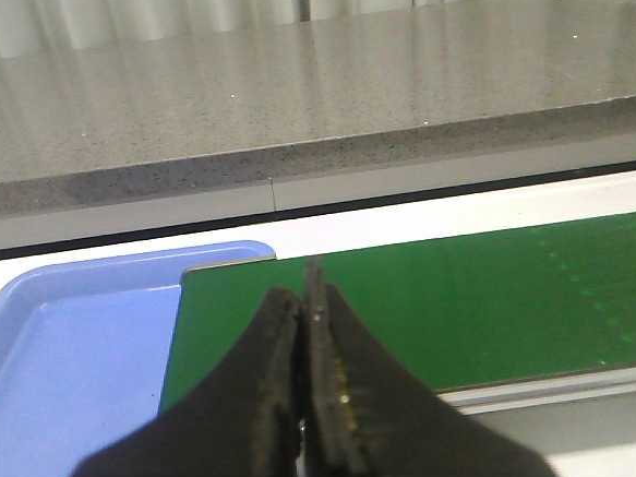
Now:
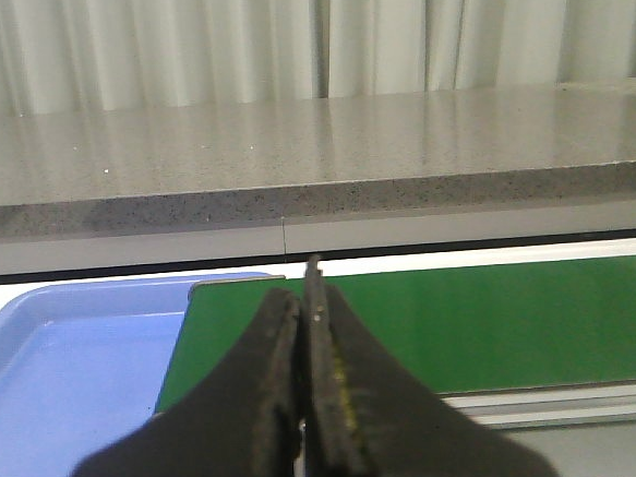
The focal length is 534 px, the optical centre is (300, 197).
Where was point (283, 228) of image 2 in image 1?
[271, 187]
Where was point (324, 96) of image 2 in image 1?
[306, 19]
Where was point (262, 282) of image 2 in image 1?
[255, 264]
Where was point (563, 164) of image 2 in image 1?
[556, 103]
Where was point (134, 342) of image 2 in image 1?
[132, 322]
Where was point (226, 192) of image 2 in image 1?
[210, 157]
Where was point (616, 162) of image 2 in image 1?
[611, 98]
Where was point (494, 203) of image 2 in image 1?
[485, 149]
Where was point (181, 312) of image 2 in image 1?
[176, 286]
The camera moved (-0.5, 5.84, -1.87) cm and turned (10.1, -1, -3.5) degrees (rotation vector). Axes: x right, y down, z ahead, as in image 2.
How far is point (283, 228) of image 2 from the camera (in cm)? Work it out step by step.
Same point in image 1: (271, 187)
Lens distortion: small
With the camera's turn undone = (271, 187) rotated by (-10.1, 1, 3.5) degrees = (278, 280)
Parallax in y = 280 - 228 = 52 px
Pixels from centre = 280 - 197 = 83 px
Depth = (focal length * move down - pixels from centre * move ahead) / parallax = (534 * 5.84 - 83 * (-1.87)) / 52 = (3118.56 - (-155.21)) / 52 = 3273.77 / 52 = 63.0 cm
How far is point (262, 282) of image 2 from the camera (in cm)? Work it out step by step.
Same point in image 1: (255, 264)
Lens distortion: small
With the camera's turn undone = (255, 264) rotated by (-10.1, 1, 3.5) degrees = (256, 360)
Parallax in y = 360 - 282 = 78 px
Pixels from centre = 360 - 197 = 163 px
Depth = (focal length * move down - pixels from centre * move ahead) / parallax = (534 * 5.84 - 163 * (-1.87)) / 78 = (3118.56 - (-304.81)) / 78 = 3423.37 / 78 = 43.9 cm
